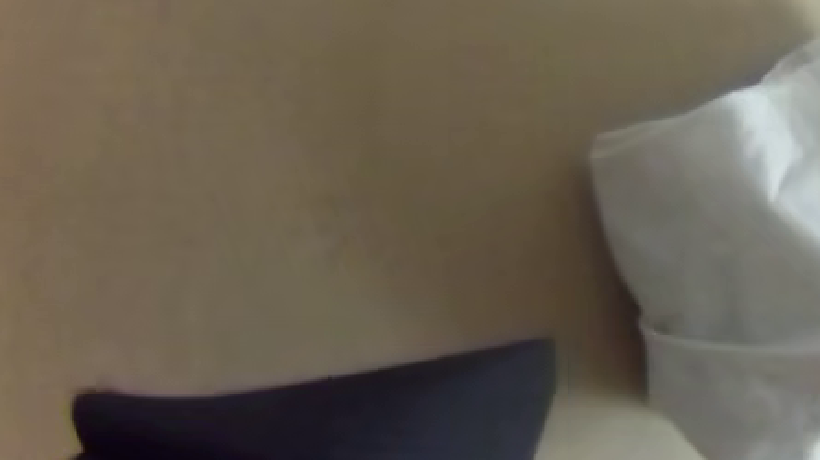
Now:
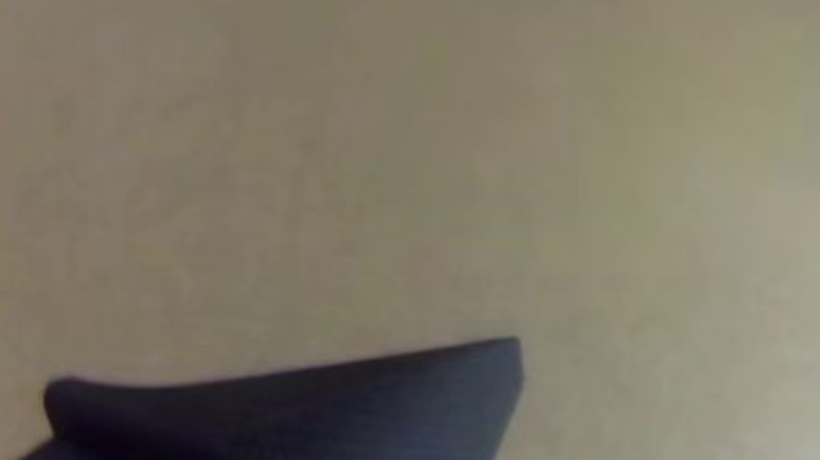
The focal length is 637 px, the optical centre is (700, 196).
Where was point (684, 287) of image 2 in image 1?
hidden
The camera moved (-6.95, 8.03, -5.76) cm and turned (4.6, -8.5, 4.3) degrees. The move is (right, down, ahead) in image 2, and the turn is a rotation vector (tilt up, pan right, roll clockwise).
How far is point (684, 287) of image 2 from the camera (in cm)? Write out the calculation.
Match in image 1: hidden, so can't triangulate
Depth by eye ≈ 29.0 cm
